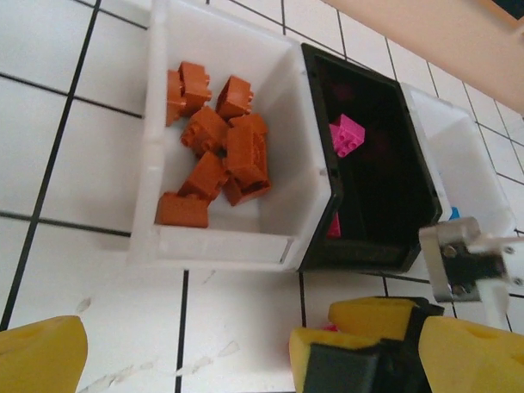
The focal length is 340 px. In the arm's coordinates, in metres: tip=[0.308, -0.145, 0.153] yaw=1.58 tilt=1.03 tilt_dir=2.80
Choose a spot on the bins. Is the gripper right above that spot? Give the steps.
Bins: pixel (224, 245)
Where the gripper would land: (136, 359)
Error right in the image ≈ 0.037 m
Error up in the image ≈ 0.066 m
Image right, in the arm's axes = (cos(yaw), sin(yaw)) = (cos(1.58), sin(1.58)) = (-0.009, 1.000)
Image up, in the arm's axes = (-sin(yaw), cos(yaw)) = (-1.000, -0.009)
Move = error right × image right + error up × image up = 0.037 × (-0.009, 1.000) + 0.066 × (-1.000, -0.009) = (-0.066, 0.036) m
Goal = tip + move = (0.308, -0.145) + (-0.066, 0.036) = (0.242, -0.109) m
Distance to move = √((-0.066)² + 0.036²) = 0.075 m
Lined up (within 0.02 m)? 0.075 ≥ 0.02, so no
